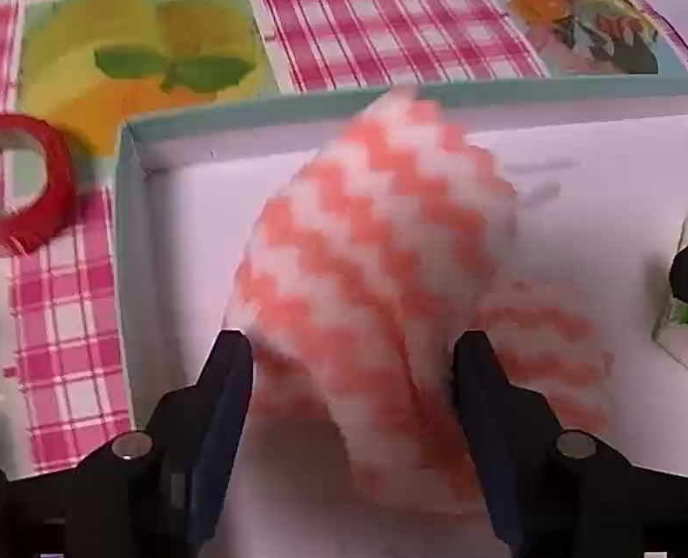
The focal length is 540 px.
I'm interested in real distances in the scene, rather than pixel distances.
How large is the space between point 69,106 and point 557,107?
204 mm

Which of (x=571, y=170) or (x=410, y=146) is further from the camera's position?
(x=571, y=170)

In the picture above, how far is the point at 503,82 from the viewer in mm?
185

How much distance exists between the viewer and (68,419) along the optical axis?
0.487 ft

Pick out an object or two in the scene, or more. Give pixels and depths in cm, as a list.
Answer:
- pink-and-white zigzag cloth [385,255]: 12.6 cm
- red tape roll [6,184]: 17.1 cm

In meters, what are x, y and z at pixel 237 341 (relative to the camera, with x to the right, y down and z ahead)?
(-0.023, 0.014, 0.115)

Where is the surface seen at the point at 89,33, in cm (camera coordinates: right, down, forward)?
(-11.7, -10.8, 20.4)

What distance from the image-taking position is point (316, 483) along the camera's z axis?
5.98 inches

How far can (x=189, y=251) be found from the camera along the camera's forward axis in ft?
0.56

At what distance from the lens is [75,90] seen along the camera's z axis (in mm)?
192

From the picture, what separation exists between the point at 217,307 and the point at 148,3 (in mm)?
155

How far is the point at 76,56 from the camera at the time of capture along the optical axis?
19.8cm

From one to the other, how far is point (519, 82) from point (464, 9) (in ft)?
0.29

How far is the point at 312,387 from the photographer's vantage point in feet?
0.42

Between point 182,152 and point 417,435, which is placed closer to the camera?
point 417,435

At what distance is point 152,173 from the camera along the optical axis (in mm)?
178

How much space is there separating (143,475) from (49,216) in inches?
4.73
